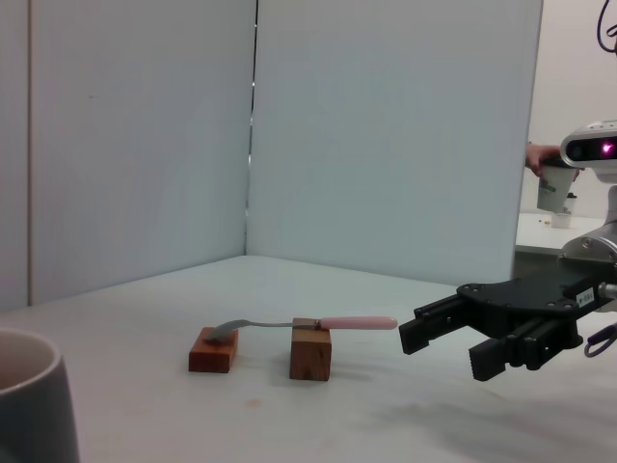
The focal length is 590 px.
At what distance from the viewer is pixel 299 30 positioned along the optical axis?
2.877 ft

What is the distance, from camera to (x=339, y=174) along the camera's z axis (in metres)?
0.869

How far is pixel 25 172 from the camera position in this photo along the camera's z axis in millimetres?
563

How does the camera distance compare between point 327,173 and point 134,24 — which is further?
point 327,173

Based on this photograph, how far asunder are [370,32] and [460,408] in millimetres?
584

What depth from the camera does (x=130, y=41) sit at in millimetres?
669

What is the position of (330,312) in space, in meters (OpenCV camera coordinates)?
(0.030, 0.084, 0.629)

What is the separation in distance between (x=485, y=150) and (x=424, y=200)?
103 mm

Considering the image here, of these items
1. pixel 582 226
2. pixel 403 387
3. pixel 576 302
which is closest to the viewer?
pixel 576 302

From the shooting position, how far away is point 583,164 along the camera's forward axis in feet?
1.297

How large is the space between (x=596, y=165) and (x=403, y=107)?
45.0 centimetres

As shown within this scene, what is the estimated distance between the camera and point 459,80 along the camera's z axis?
2.553 feet

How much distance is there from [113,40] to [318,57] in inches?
12.73

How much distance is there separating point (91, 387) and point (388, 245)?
0.525 metres

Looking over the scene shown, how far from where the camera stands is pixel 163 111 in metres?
0.731

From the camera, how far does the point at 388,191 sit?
83.8 cm

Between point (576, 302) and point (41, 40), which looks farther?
point (41, 40)

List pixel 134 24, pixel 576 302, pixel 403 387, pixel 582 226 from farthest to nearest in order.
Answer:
pixel 582 226, pixel 134 24, pixel 403 387, pixel 576 302

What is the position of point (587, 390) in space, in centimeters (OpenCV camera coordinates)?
(21.6, 11.9, 45.0)

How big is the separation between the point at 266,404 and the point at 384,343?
17.4 centimetres

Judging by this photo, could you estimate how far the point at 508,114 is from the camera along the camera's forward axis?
2.481ft

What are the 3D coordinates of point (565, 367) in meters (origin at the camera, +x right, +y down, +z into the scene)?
(0.222, 0.112, 0.500)
